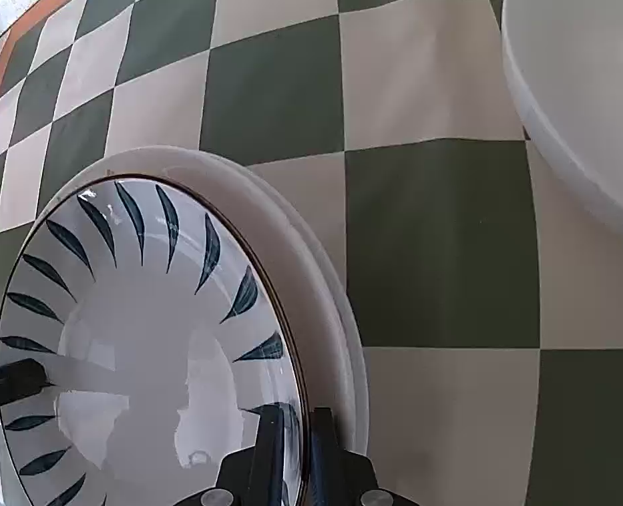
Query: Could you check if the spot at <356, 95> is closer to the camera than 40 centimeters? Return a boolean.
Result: True
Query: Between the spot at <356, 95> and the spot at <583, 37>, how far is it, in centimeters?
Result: ~10 centimeters
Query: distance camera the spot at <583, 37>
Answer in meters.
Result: ~0.11 meters
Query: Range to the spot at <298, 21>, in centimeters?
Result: ~19 centimeters
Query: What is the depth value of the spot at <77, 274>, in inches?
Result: ~7 inches
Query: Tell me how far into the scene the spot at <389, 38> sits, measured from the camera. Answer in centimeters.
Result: ~17 centimeters
